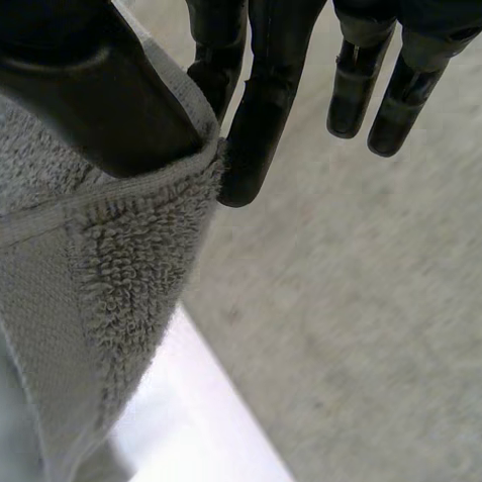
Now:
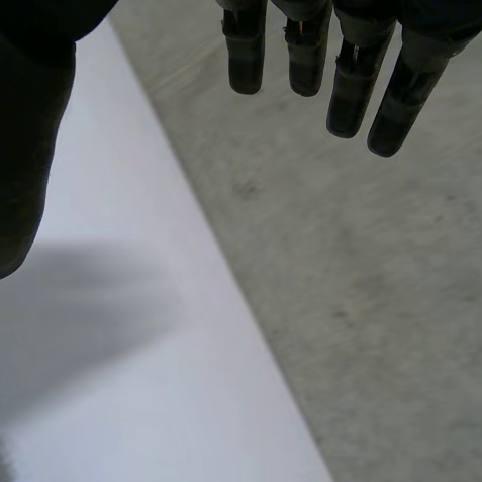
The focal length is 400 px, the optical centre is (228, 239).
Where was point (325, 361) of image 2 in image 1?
[314, 445]
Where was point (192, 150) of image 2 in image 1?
[186, 287]
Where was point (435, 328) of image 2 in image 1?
[391, 408]
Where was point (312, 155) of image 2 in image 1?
[277, 282]
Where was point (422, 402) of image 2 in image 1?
[394, 470]
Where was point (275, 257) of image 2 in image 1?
[261, 364]
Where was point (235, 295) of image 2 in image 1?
[235, 401]
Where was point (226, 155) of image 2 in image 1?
[213, 288]
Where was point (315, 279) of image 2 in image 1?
[295, 379]
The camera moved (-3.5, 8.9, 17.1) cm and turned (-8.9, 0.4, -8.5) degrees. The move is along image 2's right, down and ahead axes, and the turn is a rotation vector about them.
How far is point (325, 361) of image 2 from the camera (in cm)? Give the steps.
In image 1: (314, 445)
Lens distortion: small
With the camera's turn undone = (314, 445) rotated by (8.9, -0.4, 8.5) degrees = (281, 381)
Shift in x = 281 - 325 = -44 px
Pixels from centre = 281 - 228 = 53 px
Depth = (focal length × move right - pixels from centre × move ahead) / shift = (400 × (-3.5) - 53 × 17.1) / (-44) = (-1400 - 906.3) / (-44) = -2306.3 / (-44) = 52.4 cm
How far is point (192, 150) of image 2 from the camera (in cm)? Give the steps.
In image 1: (186, 287)
Lens distortion: small
With the camera's turn undone = (186, 287) rotated by (8.9, -0.4, 8.5) degrees = (181, 218)
Shift in y = 218 - 150 = 68 px
Pixels from centre = 218 - 239 = -21 px
Depth = (focal length × move down - pixels from centre × move ahead) / shift = (400 × 8.9 - (-21) × 17.1) / 68 = (3560 - (-359.1)) / 68 = 3919.1 / 68 = 57.6 cm
